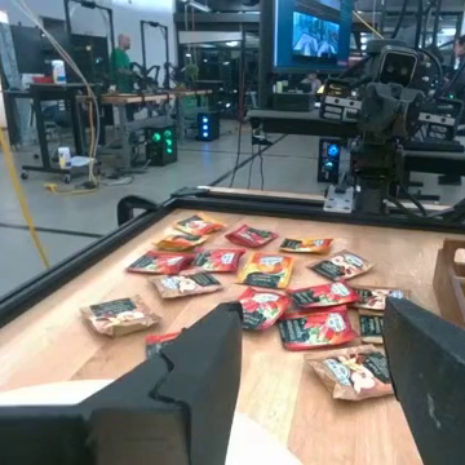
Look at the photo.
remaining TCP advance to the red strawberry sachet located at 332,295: 33.0 cm
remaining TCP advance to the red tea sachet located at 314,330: 26.6 cm
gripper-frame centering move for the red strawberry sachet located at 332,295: right 5.9 cm, then down 17.0 cm
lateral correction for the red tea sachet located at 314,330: right
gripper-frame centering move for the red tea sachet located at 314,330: right 3.3 cm, then down 17.6 cm
